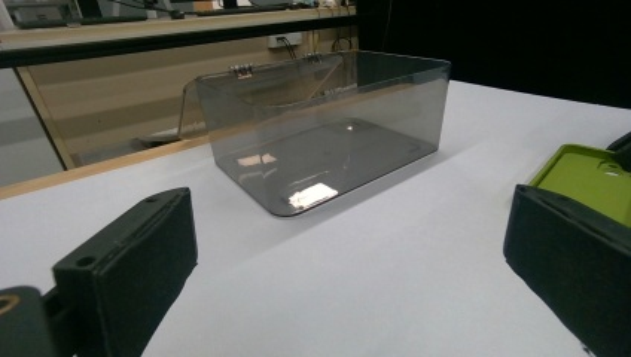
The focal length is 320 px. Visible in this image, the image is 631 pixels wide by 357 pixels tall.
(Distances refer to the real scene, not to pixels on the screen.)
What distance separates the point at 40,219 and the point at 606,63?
123.3 centimetres

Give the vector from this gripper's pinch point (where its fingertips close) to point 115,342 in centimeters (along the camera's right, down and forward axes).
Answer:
(-4.5, 2.2, -5.7)

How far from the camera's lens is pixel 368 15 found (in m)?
1.409

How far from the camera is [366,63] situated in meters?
0.434

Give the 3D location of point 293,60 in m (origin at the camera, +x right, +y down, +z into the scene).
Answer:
(-0.029, -0.151, 0.412)

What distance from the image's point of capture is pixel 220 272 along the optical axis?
0.743 ft

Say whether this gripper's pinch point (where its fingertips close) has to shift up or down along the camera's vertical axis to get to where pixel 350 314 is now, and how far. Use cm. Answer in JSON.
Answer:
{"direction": "down", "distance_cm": 7.3}

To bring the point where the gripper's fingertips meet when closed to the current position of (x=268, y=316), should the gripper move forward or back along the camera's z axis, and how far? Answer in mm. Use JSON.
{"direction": "forward", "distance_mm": 79}

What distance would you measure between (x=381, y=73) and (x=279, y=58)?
1286 millimetres

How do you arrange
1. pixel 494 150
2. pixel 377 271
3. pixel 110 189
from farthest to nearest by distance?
pixel 494 150 → pixel 110 189 → pixel 377 271

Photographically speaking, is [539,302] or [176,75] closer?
[539,302]

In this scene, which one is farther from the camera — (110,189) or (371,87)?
(110,189)

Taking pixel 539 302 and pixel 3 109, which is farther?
pixel 3 109

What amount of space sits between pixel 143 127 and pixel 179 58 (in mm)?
323

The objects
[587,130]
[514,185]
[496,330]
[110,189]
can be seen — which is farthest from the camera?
[587,130]

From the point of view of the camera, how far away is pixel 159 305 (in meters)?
0.071

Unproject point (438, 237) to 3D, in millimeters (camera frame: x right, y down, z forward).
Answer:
(93, 45, 246)

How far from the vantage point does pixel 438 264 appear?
0.222 m

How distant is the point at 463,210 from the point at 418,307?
11.5cm

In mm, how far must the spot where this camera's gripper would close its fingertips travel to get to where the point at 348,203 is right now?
183

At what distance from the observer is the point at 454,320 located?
7.21 inches

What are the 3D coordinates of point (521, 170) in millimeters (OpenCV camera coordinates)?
(211, -8, 330)

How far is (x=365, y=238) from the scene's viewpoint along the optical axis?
0.818 feet

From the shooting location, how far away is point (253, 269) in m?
0.227

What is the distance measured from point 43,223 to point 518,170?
1.510 ft

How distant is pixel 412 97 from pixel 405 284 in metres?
0.183

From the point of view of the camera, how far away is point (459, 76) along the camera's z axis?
4.514 feet
